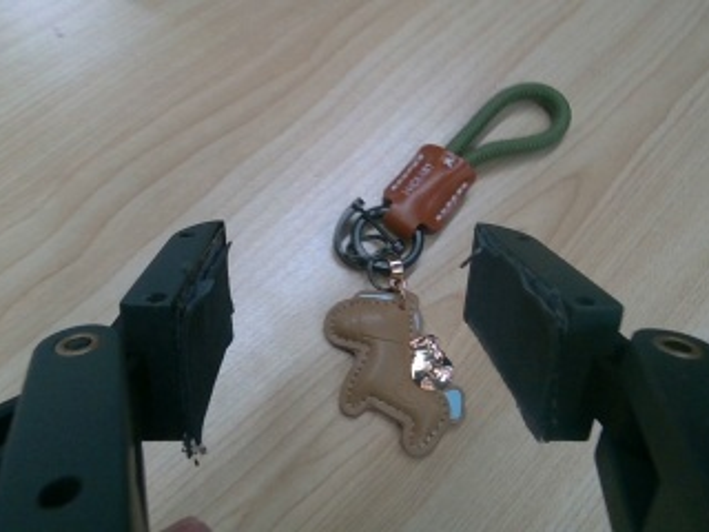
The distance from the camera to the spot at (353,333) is 0.173 meters.
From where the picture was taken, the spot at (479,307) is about 0.112 meters away.
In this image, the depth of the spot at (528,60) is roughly 0.236 meters.
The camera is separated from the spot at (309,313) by 0.178 meters.
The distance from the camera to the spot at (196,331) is 0.082 meters.
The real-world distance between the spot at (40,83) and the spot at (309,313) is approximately 0.159 meters.
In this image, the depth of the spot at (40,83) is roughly 0.202 meters.
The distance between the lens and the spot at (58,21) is 0.216 meters.
